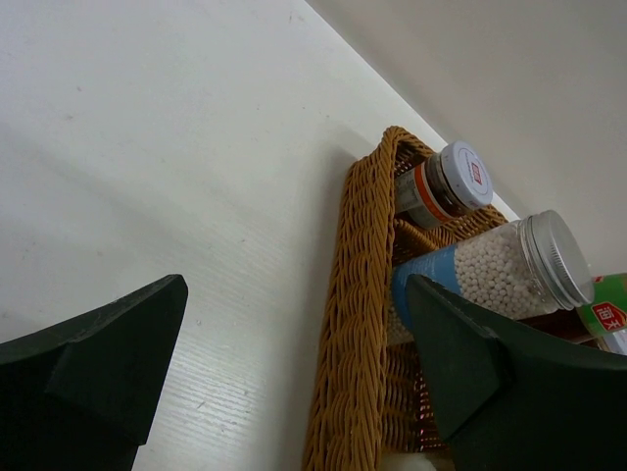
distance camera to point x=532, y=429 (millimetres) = 66
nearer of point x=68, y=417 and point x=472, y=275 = point x=68, y=417
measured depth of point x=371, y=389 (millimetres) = 212
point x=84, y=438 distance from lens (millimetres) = 84
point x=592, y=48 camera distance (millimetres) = 494
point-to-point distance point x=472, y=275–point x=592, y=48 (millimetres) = 463
